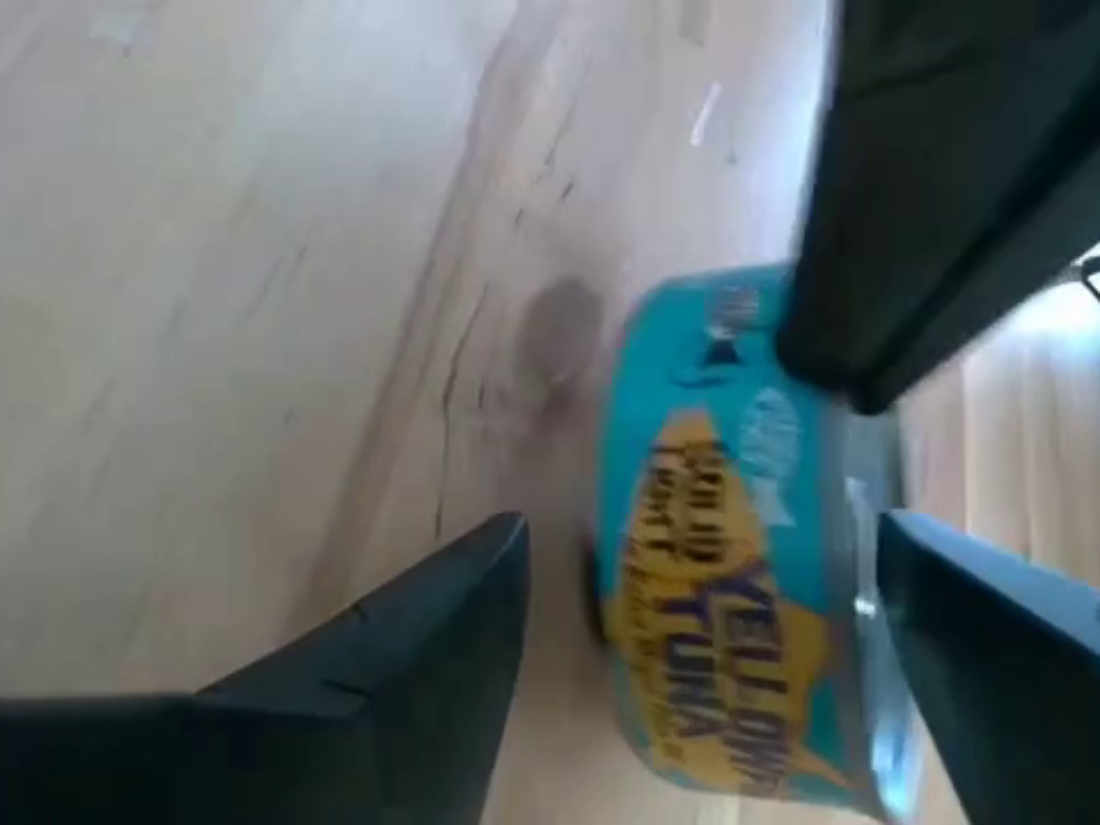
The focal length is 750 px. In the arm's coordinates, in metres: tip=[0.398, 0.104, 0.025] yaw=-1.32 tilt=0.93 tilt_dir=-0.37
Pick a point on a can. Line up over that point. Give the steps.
Can: pixel (750, 477)
Going straight down, the gripper lands at: (716, 541)
Error right in the picture ≈ -0.006 m, after correcting for the viewing angle (in raw pixels, the point is right of the landing spot)
Error up in the picture ≈ 0.006 m
Picture right, in the arm's axes = (cos(yaw), sin(yaw)) = (cos(-1.32), sin(-1.32)) = (0.248, -0.969)
Picture up, in the arm's axes = (-sin(yaw), cos(yaw)) = (0.969, 0.248)
Move = error right × picture right + error up × picture up = -0.006 × (0.248, -0.969) + 0.006 × (0.969, 0.248) = (0.004, 0.007) m
Target = tip + move = (0.398, 0.104) + (0.004, 0.007) = (0.402, 0.111) m
Distance to move = √(0.004² + 0.007²) = 0.008 m
Already lined up (within 0.02 m)? 0.008 < 0.02, so yes
